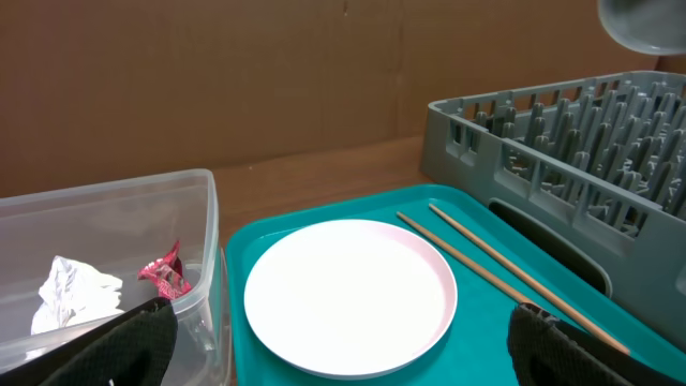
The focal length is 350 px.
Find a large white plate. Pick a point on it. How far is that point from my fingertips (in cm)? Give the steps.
Where the fingertips would meet: pixel (340, 317), depth ~ 9.5 cm
Large white plate: pixel (348, 295), depth ~ 31.6 cm
Ahead = object depth - fingertip depth = 31.6 - 9.5 = 22.1 cm
Right of the fingertips ~ 0.5 cm
Down from the fingertips ~ 5.8 cm
Straight-line distance = sqrt(ahead**2 + right**2 + down**2) = sqrt(22.1**2 + 0.5**2 + 5.8**2) = 22.9 cm
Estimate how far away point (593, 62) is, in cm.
73.1
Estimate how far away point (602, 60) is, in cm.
73.8
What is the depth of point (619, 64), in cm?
75.6
